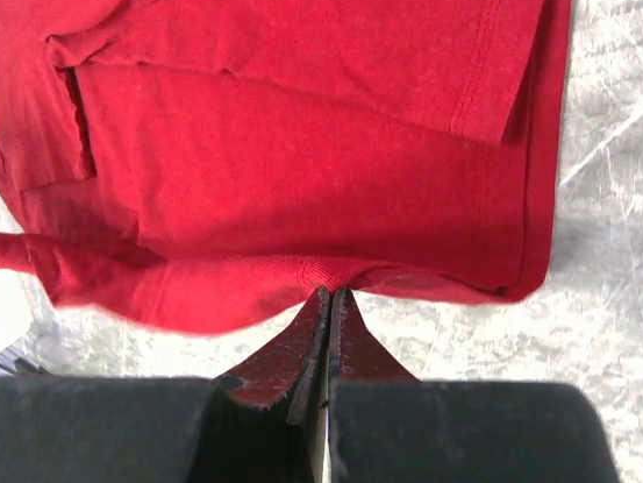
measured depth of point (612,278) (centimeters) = 19.4
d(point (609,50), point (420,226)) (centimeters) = 11.5
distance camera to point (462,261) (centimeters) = 23.2
